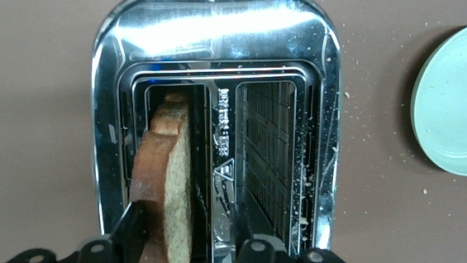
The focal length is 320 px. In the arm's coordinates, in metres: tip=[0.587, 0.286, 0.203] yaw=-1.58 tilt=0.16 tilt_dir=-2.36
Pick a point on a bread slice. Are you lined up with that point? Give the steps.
Bread slice: at (164, 190)
Where the gripper would land: (185, 206)
Offset right in the picture ~ -0.009 m
Offset up in the picture ~ 0.022 m
Picture right, in the arm's axes = (cos(yaw), sin(yaw)) = (cos(-1.58), sin(-1.58)) = (-0.009, -1.000)
Picture up, in the arm's axes = (-sin(yaw), cos(yaw)) = (1.000, -0.009)
Move = offset right * picture right + offset up * picture up = -0.009 * (-0.009, -1.000) + 0.022 * (1.000, -0.009) = (0.022, 0.009) m
Goal = tip + move = (0.587, 0.286) + (0.022, 0.009) = (0.609, 0.295) m
Length of the move = sqrt(0.022**2 + 0.009**2) = 0.024 m
Lined up (within 0.02 m)? 0.024 >= 0.02, so no
